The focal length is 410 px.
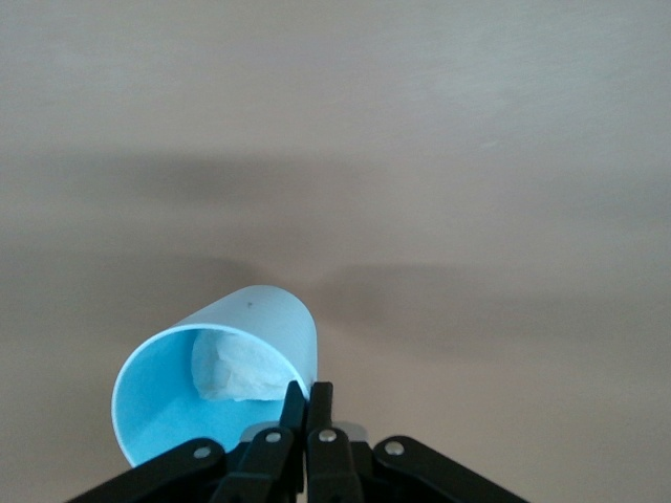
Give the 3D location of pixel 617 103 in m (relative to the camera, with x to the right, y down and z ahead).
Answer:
(0.170, -0.091, 0.245)

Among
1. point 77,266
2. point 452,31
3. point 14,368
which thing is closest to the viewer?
point 452,31

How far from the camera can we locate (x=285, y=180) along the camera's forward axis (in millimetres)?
268

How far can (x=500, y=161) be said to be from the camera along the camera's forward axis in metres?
0.258

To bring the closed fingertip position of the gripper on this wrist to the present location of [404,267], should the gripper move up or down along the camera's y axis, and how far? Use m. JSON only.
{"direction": "up", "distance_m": 0.050}

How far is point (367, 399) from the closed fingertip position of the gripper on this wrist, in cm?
17.0

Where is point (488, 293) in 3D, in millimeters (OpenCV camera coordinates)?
(106, 29, 287)

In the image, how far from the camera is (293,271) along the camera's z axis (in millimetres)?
289

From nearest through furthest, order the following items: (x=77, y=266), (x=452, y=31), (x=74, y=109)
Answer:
(x=452, y=31), (x=74, y=109), (x=77, y=266)

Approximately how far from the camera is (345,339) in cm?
30.4

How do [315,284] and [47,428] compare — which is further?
[47,428]

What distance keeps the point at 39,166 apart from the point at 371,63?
23.1cm

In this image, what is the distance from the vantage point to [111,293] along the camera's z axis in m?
0.300

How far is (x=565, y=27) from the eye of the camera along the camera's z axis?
0.233 metres

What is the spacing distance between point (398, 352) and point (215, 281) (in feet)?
0.478

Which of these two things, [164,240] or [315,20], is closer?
[315,20]

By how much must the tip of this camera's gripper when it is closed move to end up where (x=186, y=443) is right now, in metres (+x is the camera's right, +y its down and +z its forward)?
(-0.031, -0.007, -0.053)

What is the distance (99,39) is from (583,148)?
30.8cm

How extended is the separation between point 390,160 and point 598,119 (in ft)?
0.425

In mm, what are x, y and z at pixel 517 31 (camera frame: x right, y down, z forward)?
(105, -129, 235)

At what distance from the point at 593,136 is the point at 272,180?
0.675 feet

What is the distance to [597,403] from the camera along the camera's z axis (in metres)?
0.314

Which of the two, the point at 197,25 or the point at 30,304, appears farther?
the point at 30,304

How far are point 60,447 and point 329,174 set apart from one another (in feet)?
1.099

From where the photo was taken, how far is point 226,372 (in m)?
0.217

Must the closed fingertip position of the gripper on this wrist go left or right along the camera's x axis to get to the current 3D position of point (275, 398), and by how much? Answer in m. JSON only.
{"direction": "left", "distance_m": 0.023}

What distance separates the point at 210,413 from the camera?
0.674ft
